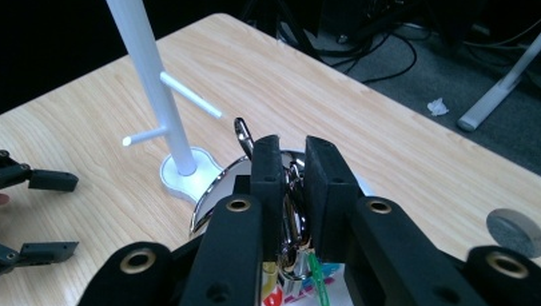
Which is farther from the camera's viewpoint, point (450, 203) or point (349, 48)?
point (349, 48)

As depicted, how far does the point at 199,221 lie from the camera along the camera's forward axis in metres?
0.197

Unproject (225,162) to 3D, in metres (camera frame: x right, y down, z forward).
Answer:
(-0.052, 0.011, 0.334)

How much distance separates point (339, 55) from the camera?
1533 mm

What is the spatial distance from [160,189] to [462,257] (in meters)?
0.303

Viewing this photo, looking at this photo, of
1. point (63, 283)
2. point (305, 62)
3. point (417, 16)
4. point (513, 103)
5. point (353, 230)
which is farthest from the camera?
point (417, 16)

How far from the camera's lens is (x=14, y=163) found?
279 mm

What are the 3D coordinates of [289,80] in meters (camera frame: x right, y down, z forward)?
(0.027, -0.104, 0.419)

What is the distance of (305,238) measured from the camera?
3.74 inches

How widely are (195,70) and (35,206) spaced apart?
26.5cm

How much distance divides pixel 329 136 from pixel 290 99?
8.1 centimetres

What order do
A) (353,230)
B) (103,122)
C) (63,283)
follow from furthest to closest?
(103,122), (63,283), (353,230)

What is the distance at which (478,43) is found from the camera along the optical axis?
156.5cm

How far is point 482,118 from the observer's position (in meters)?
1.212

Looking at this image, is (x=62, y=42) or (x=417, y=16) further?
(x=417, y=16)

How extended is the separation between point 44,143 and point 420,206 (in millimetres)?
441

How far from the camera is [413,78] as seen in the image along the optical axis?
1.433 metres

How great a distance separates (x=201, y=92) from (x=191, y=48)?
0.375 ft

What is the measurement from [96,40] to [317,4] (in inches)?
42.42

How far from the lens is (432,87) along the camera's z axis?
139.0 centimetres

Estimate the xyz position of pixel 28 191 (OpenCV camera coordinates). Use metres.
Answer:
(-0.265, 0.043, 0.314)

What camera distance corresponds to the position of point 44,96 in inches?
16.11

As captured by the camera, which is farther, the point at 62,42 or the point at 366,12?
the point at 366,12
